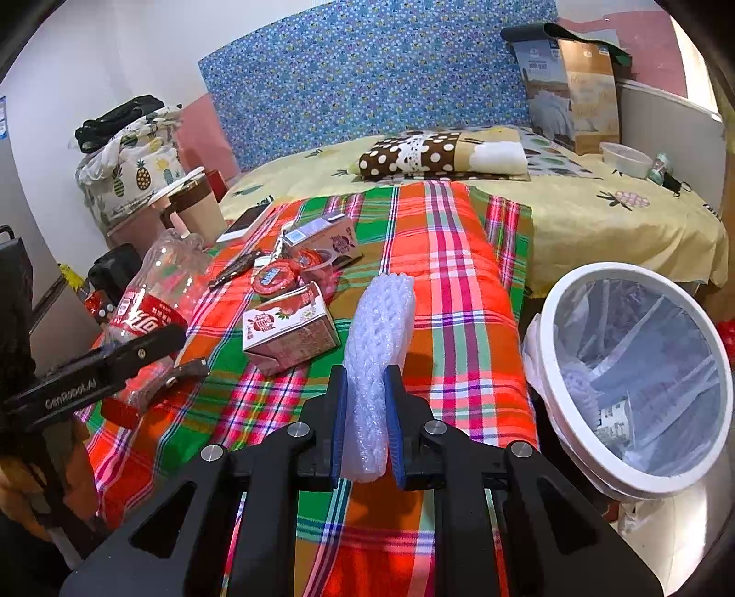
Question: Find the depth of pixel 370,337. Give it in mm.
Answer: around 135 millimetres

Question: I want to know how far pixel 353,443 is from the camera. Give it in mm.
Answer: around 102 millimetres

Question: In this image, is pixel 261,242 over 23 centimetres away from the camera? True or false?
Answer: true

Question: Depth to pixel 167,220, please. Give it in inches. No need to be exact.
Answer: around 16 inches

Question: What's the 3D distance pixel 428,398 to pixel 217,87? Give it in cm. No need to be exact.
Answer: around 178 centimetres

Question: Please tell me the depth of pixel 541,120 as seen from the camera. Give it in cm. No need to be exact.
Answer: around 89 centimetres

